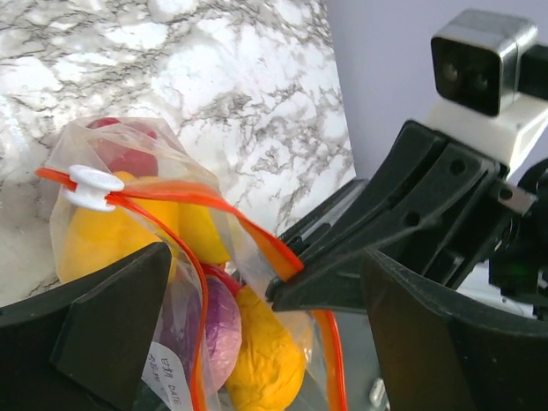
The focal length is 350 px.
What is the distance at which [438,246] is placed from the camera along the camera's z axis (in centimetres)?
17.8

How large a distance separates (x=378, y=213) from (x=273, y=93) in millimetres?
396

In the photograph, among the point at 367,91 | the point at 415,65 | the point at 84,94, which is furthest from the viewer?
the point at 367,91

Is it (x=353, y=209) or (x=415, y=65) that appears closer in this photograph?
(x=353, y=209)

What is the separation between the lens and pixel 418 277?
10.5 cm

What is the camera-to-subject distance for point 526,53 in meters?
0.15

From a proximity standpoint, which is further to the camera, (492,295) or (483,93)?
(492,295)

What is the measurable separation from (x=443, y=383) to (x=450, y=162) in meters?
0.12

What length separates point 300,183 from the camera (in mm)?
586

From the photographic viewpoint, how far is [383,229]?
0.17m

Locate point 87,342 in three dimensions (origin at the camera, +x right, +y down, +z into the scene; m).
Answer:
(-0.048, 0.035, 0.087)

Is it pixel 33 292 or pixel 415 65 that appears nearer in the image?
pixel 33 292

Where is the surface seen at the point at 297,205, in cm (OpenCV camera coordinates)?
(3.9, -0.1, 57.8)

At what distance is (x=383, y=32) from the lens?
66.2cm

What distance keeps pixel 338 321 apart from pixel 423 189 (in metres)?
0.57

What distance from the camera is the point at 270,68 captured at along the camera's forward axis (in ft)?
1.72

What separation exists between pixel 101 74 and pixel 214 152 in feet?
0.49

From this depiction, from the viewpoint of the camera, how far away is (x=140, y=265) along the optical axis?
0.12 m

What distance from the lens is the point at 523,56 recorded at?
15.4 centimetres

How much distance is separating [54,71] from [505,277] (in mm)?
398

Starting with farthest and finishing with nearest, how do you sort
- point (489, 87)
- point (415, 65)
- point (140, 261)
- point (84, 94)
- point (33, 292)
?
point (415, 65), point (84, 94), point (33, 292), point (489, 87), point (140, 261)

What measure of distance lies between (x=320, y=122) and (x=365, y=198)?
48.1 centimetres

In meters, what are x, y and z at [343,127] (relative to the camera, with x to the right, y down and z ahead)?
(0.144, -0.163, 0.722)
